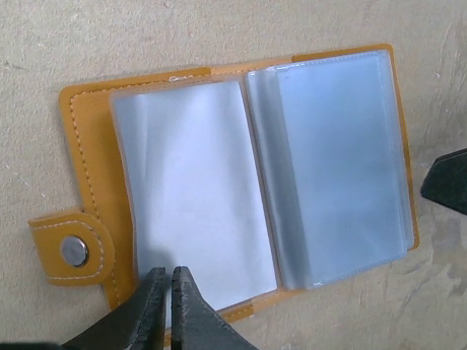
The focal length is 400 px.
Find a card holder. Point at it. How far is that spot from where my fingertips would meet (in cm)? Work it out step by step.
Where the fingertips would meet: at (168, 276), depth ≈ 14.8 cm
Card holder: at (211, 173), depth ≈ 15.4 cm
Forward = object depth − fingertip depth = 15.4 − 14.8 = 0.6 cm
Right of the fingertips ≈ 1.6 cm
Down from the fingertips ≈ -3.9 cm
Distance = √(forward² + right² + down²) = √(0.6² + 1.6² + (-3.9)²) = 4.3 cm
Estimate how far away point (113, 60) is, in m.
0.145
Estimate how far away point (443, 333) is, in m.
0.225
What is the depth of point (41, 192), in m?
0.138
